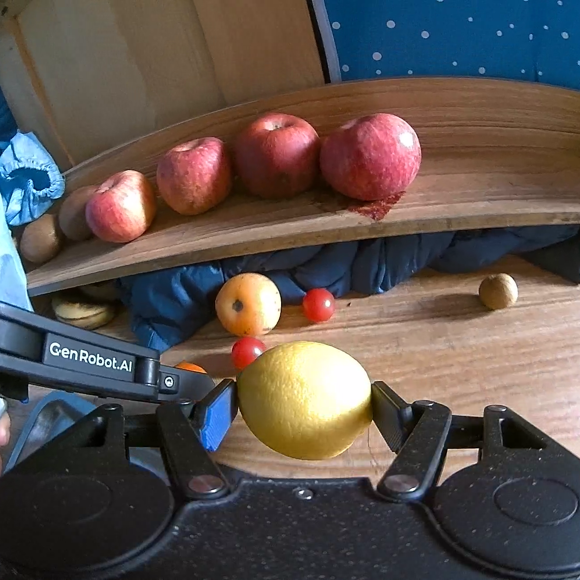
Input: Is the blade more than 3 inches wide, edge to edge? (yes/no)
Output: The camera can't see the blade from here.
